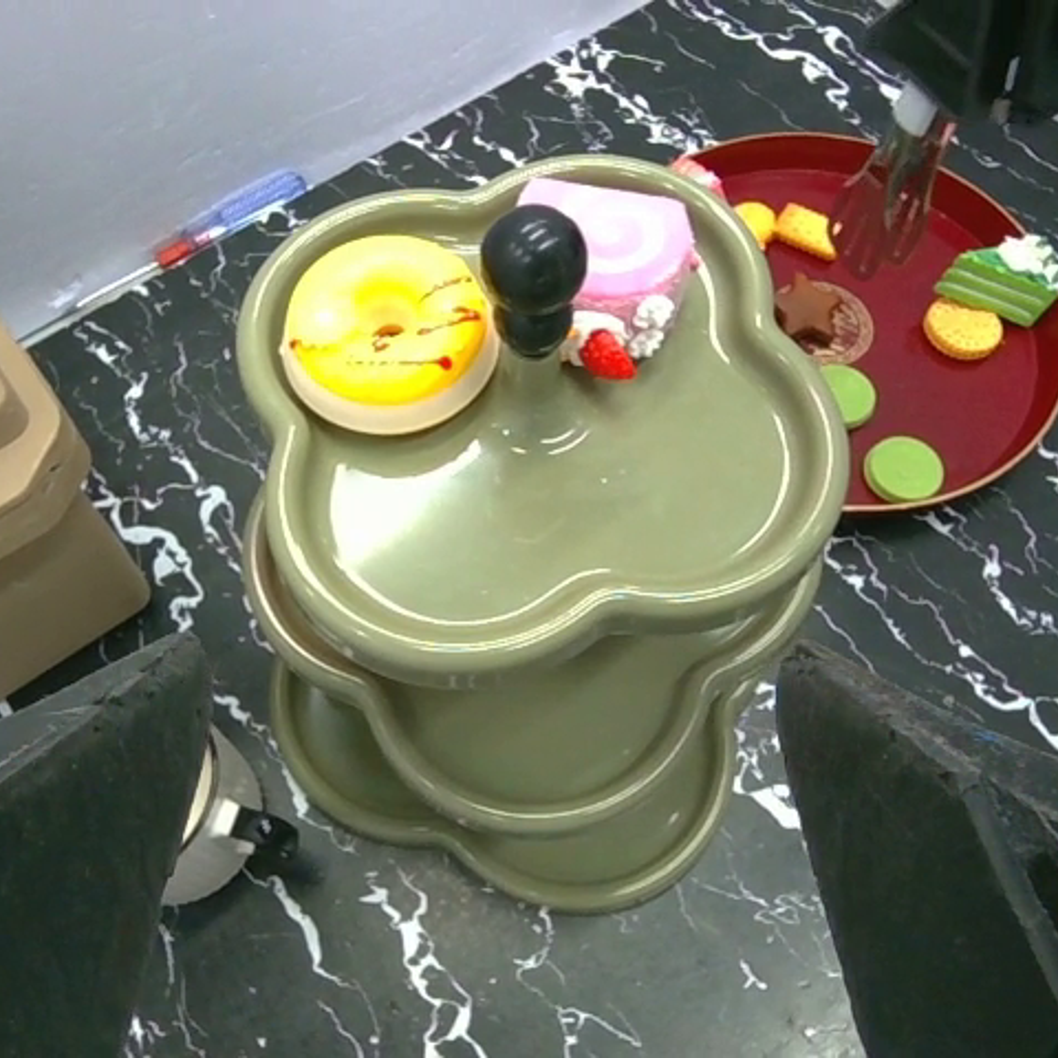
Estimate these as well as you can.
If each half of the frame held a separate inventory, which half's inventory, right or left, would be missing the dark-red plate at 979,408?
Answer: left
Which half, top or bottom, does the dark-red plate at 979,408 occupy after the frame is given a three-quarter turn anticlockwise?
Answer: bottom
